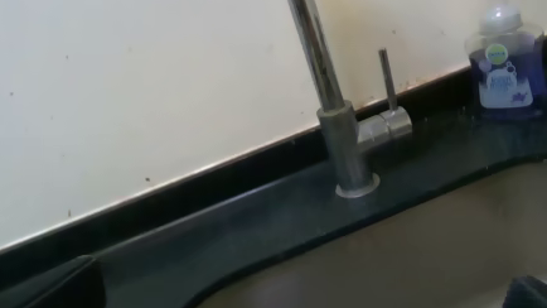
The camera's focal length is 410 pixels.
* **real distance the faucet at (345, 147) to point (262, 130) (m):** 0.13
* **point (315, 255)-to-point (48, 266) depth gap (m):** 0.11
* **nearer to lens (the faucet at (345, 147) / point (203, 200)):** faucet at (345, 147)
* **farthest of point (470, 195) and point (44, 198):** point (44, 198)
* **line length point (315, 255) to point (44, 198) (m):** 0.33
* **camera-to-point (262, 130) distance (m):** 0.52
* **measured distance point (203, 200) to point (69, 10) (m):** 0.25
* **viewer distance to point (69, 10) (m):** 0.44
